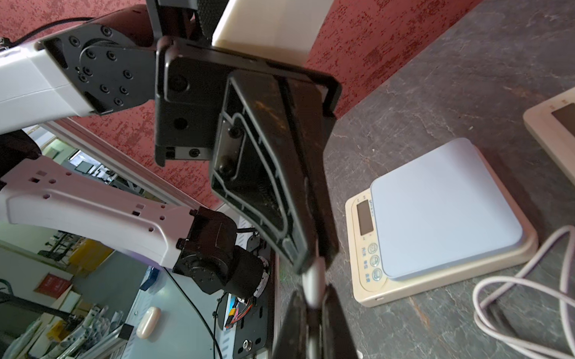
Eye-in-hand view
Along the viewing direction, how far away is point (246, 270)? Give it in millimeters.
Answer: Estimated at 404 mm.
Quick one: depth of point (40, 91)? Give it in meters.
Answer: I'd say 0.207 m.
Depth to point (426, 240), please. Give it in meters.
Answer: It's about 0.246 m away.
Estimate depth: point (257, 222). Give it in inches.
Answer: Roughly 4.6 in from the viewpoint.
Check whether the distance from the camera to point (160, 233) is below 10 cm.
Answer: no
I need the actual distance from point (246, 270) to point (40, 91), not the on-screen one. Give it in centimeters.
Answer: About 30.3 cm apart.
